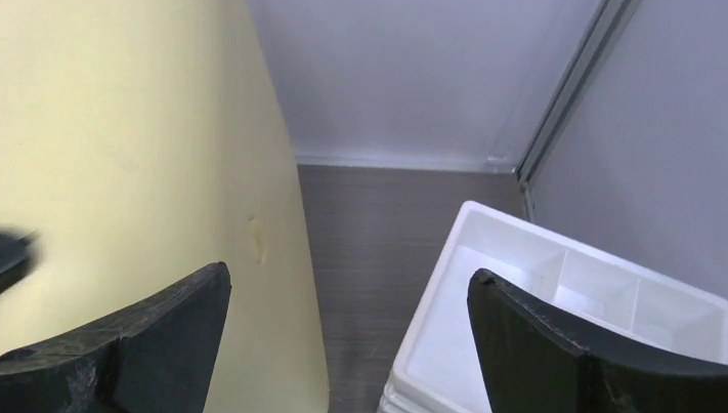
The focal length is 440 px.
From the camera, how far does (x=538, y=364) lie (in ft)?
0.30

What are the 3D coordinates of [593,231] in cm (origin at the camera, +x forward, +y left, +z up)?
(57.4, -29.6, -3.2)

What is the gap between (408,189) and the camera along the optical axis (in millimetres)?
754

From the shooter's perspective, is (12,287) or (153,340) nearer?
(153,340)

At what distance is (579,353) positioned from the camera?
7.7cm

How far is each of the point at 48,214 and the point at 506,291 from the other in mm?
160

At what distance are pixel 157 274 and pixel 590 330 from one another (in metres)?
0.15

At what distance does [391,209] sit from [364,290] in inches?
5.94

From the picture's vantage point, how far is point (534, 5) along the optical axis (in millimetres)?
551

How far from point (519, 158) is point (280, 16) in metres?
0.46

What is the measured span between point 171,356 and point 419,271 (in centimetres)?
58.4

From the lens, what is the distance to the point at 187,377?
4.34 inches

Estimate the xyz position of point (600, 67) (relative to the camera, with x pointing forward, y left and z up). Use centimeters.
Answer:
(57.6, -30.3, 17.8)

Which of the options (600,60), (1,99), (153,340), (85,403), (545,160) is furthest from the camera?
(545,160)

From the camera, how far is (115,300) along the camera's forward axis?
161mm

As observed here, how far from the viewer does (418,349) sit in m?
0.38

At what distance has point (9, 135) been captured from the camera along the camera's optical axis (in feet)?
0.56

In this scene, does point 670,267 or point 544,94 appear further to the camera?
point 544,94

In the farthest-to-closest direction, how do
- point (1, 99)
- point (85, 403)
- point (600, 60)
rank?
point (600, 60)
point (1, 99)
point (85, 403)

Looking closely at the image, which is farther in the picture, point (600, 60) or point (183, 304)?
point (600, 60)

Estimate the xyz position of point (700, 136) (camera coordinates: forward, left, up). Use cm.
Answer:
(40.6, -30.5, 6.3)

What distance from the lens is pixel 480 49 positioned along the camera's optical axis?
0.61m

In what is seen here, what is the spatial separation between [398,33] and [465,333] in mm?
397
